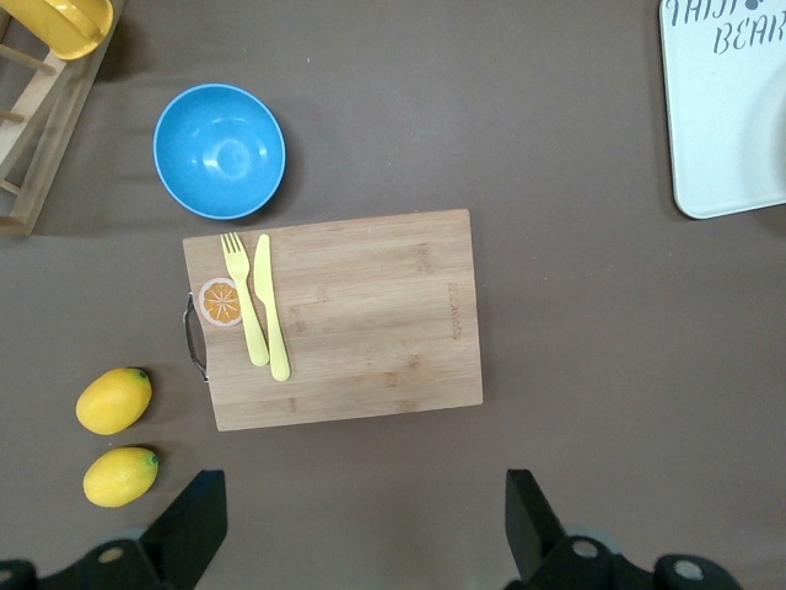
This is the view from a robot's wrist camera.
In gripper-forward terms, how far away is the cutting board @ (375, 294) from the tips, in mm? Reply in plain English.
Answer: Projected onto the approach axis, the distance from the fingertips to the cutting board @ (375, 294) comes to 394mm.
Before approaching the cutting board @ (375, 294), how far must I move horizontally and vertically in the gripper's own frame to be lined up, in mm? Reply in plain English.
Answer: The in-plane displacement from the gripper axis to the cutting board @ (375, 294) amounts to 16mm to the left and 35mm up.
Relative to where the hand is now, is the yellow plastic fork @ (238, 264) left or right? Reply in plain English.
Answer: Compared with the jaws, the yellow plastic fork @ (238, 264) is off to the left.
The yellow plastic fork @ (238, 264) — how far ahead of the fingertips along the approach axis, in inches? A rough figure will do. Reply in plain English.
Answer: Along where the gripper points, the separation between its tips and the yellow plastic fork @ (238, 264) is 15in.
